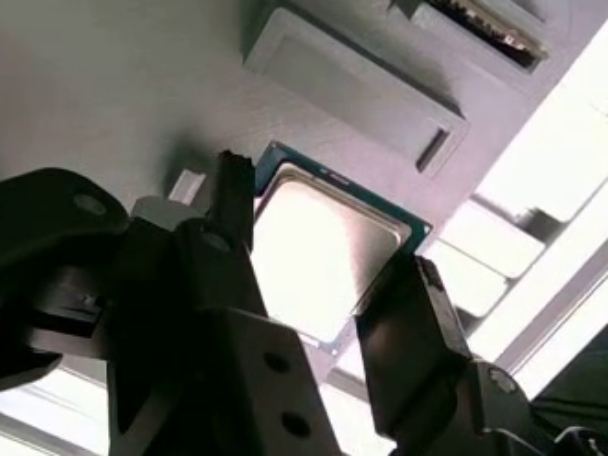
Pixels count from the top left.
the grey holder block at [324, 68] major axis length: 6 cm
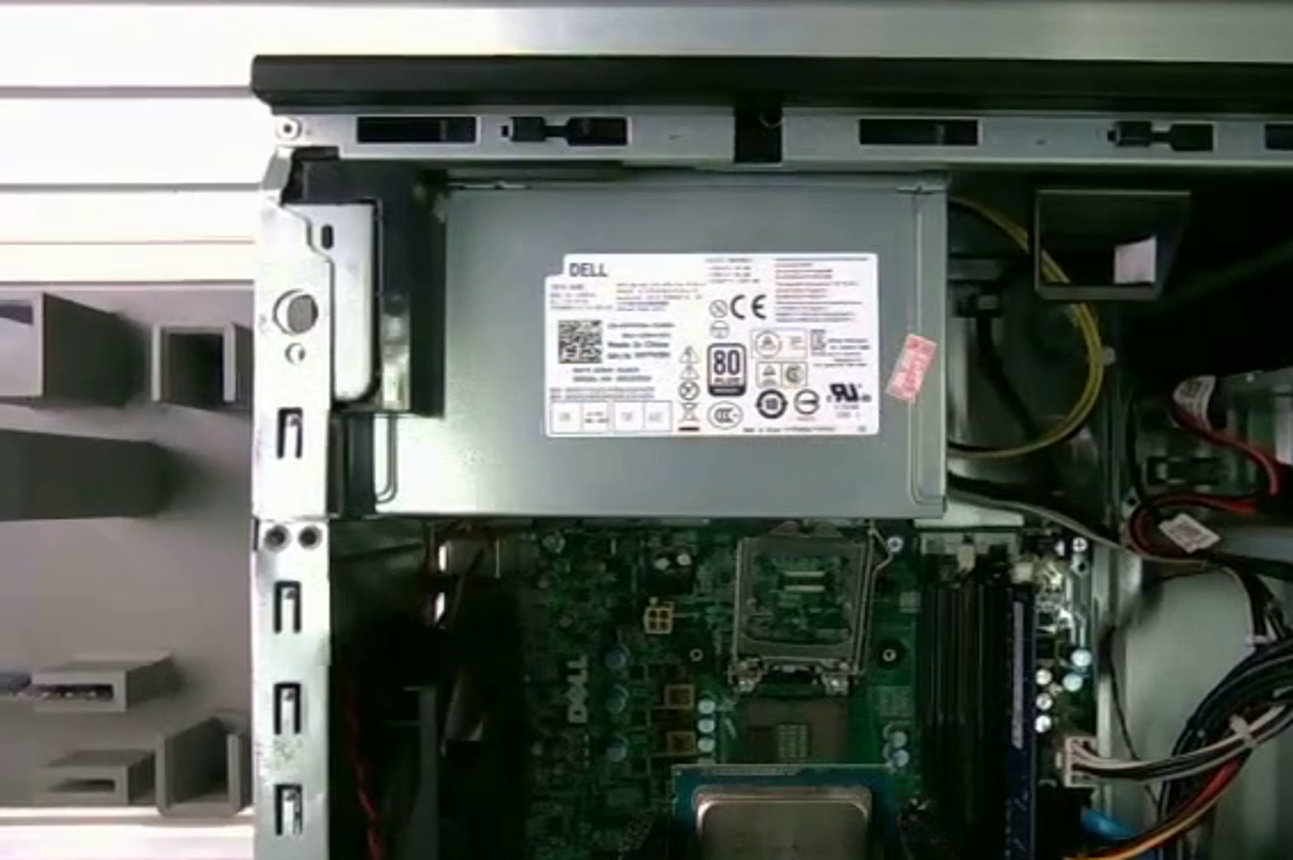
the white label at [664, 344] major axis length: 8 cm
